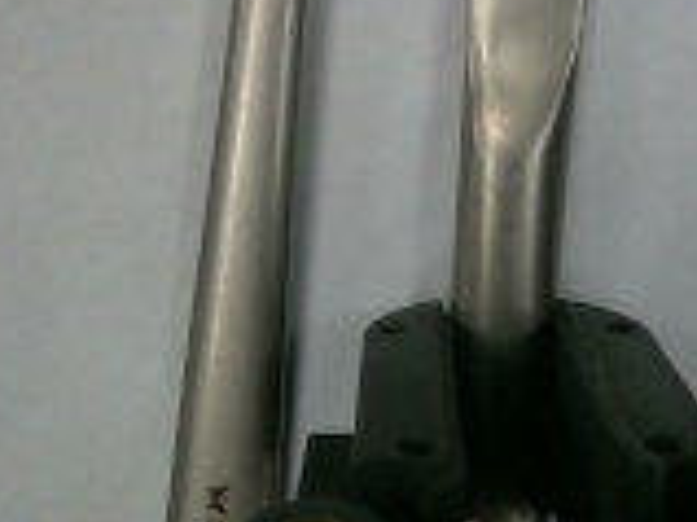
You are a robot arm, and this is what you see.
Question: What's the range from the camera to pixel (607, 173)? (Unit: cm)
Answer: Roughly 10.2 cm

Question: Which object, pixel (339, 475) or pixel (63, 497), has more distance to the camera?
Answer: Pixel (63, 497)

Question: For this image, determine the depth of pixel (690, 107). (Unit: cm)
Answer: Roughly 10.1 cm

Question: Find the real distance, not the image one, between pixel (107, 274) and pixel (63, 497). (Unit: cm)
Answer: Roughly 2.7 cm

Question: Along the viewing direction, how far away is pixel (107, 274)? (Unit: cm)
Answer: Roughly 10.8 cm

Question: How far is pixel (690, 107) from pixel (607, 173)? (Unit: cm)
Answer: Roughly 1.1 cm

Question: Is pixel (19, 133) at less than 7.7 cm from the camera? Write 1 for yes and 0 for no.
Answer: 0

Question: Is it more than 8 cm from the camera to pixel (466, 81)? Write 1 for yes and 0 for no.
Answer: 1

